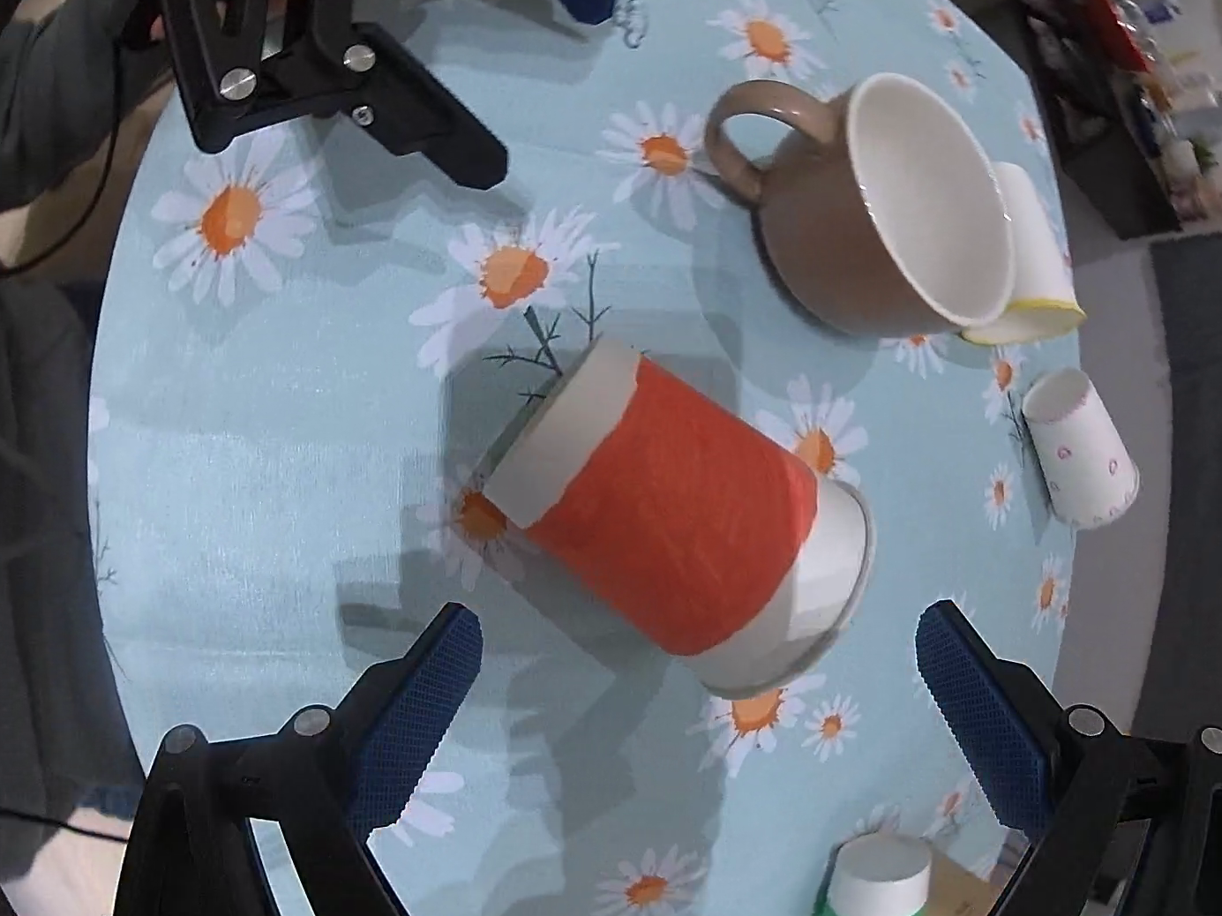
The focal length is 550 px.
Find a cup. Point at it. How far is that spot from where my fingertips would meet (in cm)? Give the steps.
Where the fingertips would meet: at (696, 605), depth ≈ 12.9 cm
Cup: at (685, 518), depth ≈ 12.2 cm
Ahead = object depth - fingertip depth = 12.2 - 12.9 = -0.7 cm
Right of the fingertips ≈ -0.3 cm
Down from the fingertips ≈ -2.2 cm
Distance = √(ahead² + right² + down²) = √((-0.7)² + (-0.3)² + (-2.2)²) = 2.3 cm
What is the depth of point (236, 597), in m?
0.115
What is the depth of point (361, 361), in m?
0.135
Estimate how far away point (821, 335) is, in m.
0.220
